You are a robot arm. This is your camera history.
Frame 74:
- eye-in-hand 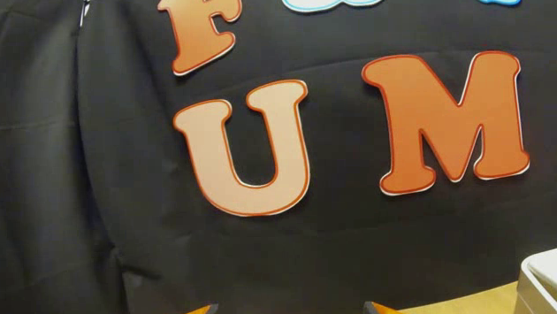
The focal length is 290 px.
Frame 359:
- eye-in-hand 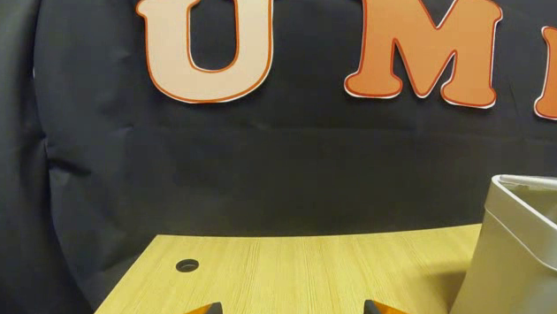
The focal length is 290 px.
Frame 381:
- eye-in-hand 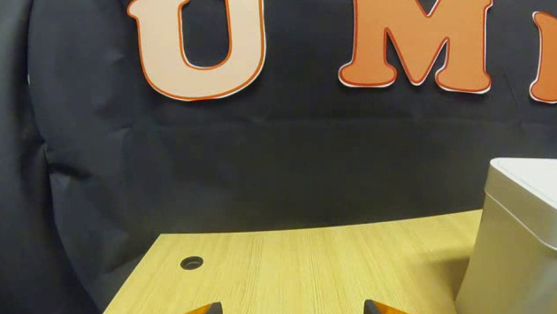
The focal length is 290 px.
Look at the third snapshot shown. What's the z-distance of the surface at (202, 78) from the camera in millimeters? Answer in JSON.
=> {"result_mm": 526}
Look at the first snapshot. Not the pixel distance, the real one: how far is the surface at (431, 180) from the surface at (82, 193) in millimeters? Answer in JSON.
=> {"result_mm": 755}
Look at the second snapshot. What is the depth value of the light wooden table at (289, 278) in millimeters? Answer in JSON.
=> {"result_mm": 540}
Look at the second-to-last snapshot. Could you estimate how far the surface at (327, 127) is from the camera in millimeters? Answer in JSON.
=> {"result_mm": 567}
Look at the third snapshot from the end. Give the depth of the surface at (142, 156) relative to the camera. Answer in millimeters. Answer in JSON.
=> {"result_mm": 608}
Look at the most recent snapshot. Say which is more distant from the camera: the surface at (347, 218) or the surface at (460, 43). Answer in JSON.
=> {"result": "surface at (347, 218)"}
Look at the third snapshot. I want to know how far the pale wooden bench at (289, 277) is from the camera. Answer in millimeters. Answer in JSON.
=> {"result_mm": 528}
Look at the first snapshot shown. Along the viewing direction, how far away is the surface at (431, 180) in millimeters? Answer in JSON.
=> {"result_mm": 463}
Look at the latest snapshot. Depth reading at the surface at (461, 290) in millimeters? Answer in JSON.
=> {"result_mm": 369}
